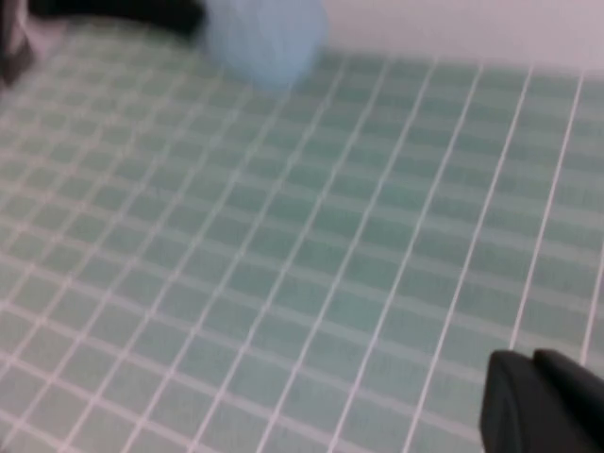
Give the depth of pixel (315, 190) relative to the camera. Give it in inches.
21.9 inches
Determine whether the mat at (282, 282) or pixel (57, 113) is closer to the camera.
the mat at (282, 282)
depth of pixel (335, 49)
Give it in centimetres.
67.5 centimetres
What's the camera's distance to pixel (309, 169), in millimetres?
574 millimetres
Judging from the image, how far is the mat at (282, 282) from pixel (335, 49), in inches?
12.7 inches
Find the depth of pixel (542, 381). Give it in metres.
0.097 metres
